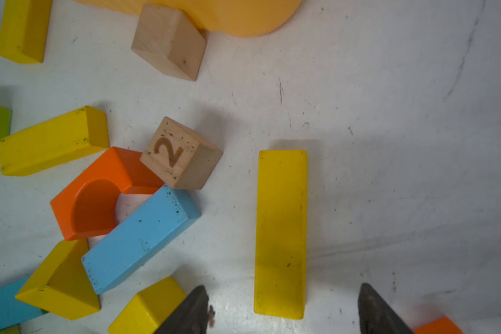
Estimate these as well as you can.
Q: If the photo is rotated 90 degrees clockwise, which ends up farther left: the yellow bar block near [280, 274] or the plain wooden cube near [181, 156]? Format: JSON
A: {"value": "the yellow bar block"}
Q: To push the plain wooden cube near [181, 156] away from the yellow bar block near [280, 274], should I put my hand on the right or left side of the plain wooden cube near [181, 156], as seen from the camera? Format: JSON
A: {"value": "right"}
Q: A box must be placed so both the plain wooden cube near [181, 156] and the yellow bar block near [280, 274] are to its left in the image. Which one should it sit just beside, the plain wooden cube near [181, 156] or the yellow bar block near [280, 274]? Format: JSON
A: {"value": "the yellow bar block"}
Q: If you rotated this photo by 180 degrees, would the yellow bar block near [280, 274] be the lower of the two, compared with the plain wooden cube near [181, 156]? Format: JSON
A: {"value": "no"}
